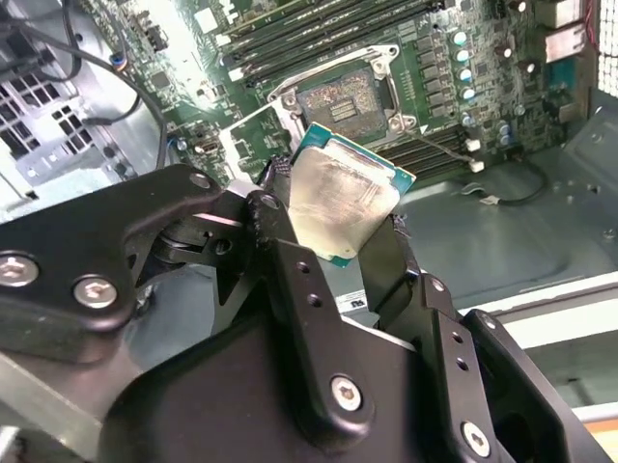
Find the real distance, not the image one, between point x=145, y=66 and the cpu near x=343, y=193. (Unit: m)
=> 0.222 metres
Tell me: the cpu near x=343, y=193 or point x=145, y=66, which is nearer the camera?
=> the cpu near x=343, y=193
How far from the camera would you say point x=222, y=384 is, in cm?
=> 6.1 centimetres
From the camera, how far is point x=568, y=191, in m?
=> 0.264 metres
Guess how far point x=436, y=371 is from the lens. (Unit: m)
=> 0.080 metres
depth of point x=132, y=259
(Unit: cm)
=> 8.5 centimetres
